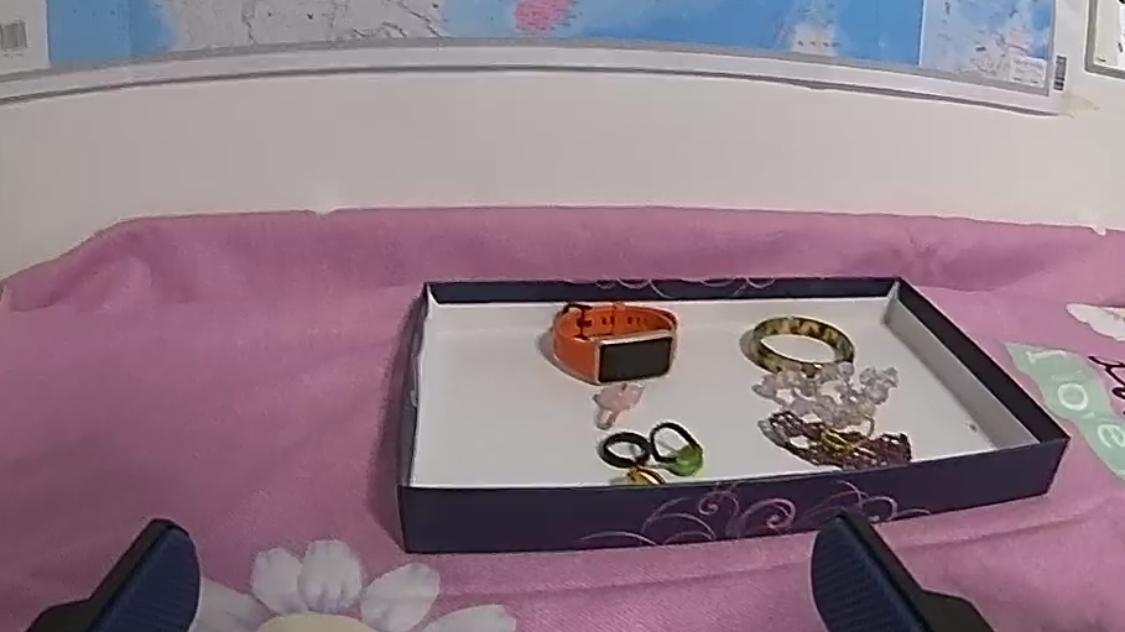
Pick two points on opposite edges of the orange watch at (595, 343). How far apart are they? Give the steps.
Actual span ≈ 6.4 cm
Opposite edges: (551, 343), (675, 343)
Apparent span = 675 − 551 = 124 px
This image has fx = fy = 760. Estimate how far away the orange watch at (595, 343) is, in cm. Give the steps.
Distance = focal length × actual span / apparent span = 760 × 6.4 / 124 = 39.2 cm
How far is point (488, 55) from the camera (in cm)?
47.9
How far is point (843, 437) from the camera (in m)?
0.334
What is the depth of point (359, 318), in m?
0.457
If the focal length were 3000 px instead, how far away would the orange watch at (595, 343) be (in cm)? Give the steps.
Distance = focal length × actual span / apparent span = 3000 × 6.4 / 124 = 154.8 cm
